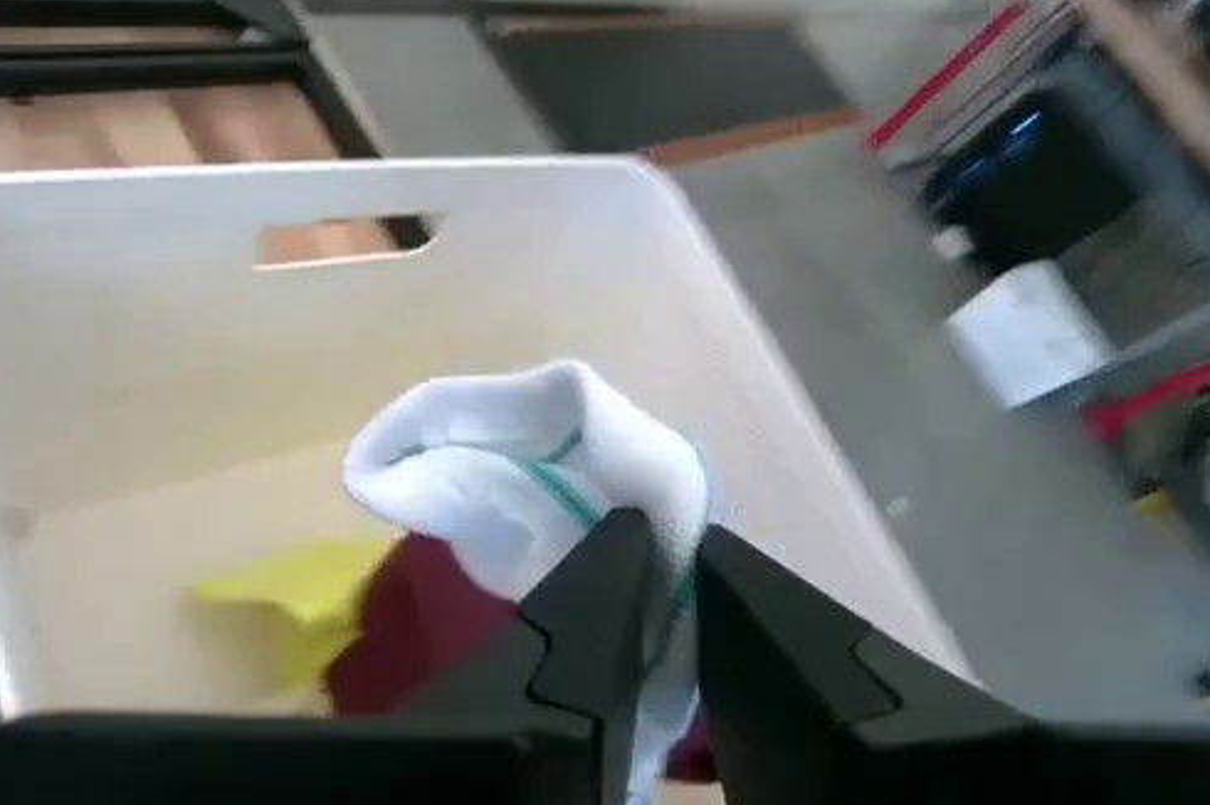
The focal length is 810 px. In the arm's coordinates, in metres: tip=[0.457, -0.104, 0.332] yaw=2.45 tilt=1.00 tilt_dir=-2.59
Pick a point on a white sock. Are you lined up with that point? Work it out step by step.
White sock: at (527, 492)
Going straight down, the gripper lands at: (663, 571)
Offset right in the image ≈ -0.016 m
Offset up in the image ≈ 0.014 m
Image right, in the arm's axes = (cos(yaw), sin(yaw)) = (cos(2.45), sin(2.45)) = (-0.770, 0.638)
Image up, in the arm's axes = (-sin(yaw), cos(yaw)) = (-0.638, -0.770)
Move = offset right × image right + offset up × image up = -0.016 × (-0.770, 0.638) + 0.014 × (-0.638, -0.770) = (0.003, -0.021) m
Target = tip + move = (0.457, -0.104) + (0.003, -0.021) = (0.460, -0.125) m
Distance to move = √(0.003² + (-0.021)²) = 0.021 m
Lined up (within 0.02 m)? 0.021 ≥ 0.02, so no
